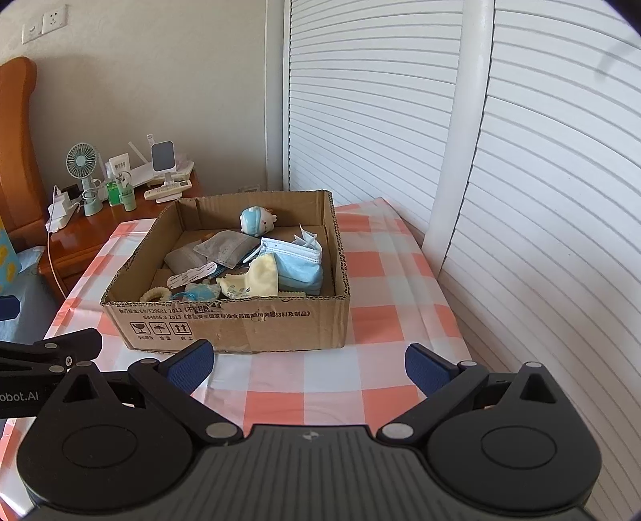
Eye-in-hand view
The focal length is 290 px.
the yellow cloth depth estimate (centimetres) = 33
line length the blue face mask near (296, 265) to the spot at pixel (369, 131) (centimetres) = 40
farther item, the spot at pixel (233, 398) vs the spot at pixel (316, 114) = spot at pixel (316, 114)
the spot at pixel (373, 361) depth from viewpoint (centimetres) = 30
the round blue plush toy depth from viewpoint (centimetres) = 43
